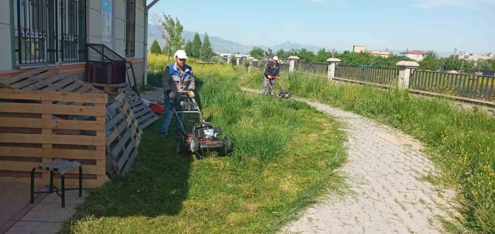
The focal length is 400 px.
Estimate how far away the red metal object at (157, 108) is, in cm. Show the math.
Opposite edges: (149, 107), (164, 108)
Real size ~ 39.1 cm
Size in pixels = sqrt((164 - 149)**2 + (108 - 107)**2) = 15 px
Distance = focal length * real size / size in pixels = 400 * 39.1 / 15 = 1042.7 cm
